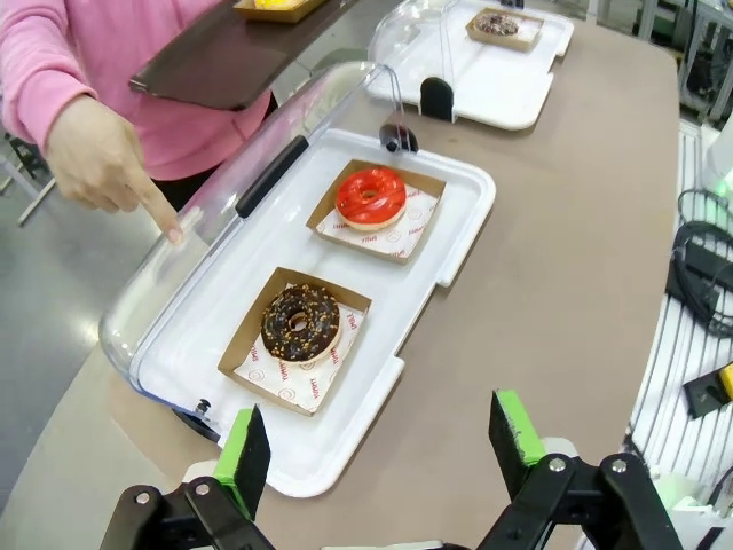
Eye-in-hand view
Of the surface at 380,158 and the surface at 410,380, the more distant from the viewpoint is the surface at 380,158.
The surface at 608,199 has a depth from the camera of 0.505 metres.
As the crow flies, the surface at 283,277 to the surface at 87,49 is 0.442 metres.
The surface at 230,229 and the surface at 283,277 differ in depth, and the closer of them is the surface at 230,229.
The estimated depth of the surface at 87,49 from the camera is 0.423 metres.
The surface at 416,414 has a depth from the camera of 0.413 metres.
